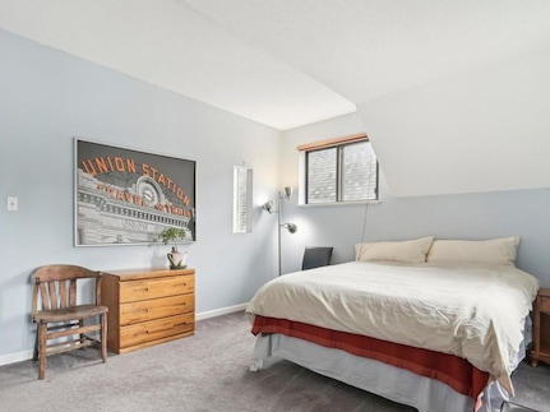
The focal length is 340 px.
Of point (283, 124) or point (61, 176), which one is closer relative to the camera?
point (61, 176)

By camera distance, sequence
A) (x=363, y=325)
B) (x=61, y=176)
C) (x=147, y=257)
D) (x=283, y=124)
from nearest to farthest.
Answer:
(x=363, y=325) < (x=61, y=176) < (x=147, y=257) < (x=283, y=124)

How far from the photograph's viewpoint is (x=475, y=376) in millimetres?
1765

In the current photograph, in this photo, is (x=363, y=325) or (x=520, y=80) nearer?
(x=363, y=325)

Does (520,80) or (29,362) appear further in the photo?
(520,80)

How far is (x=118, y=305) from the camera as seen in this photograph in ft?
8.98

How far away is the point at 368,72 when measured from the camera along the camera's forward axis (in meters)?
3.00

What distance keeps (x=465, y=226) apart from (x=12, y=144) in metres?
4.30

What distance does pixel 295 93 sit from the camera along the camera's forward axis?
3.96 meters

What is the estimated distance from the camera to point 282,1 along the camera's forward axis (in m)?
2.11

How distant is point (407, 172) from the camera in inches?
157

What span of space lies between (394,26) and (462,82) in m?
1.06

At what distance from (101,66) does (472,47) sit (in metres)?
3.04

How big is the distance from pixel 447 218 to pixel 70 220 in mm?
3795

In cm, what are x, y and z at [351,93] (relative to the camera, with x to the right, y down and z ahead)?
(69, -104, 342)

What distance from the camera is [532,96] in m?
3.01

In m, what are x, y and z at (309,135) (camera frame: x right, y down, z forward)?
(0.45, -0.97, 5.02)

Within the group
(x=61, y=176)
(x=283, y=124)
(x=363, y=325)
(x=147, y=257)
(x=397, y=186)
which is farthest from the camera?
(x=283, y=124)

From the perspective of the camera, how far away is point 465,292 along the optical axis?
216 centimetres

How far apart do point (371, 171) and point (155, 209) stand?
8.95ft

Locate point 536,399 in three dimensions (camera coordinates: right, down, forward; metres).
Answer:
(1.65, 1.25, 2.33)

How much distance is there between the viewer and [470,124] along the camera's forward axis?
337cm

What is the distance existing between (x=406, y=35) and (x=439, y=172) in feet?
5.75
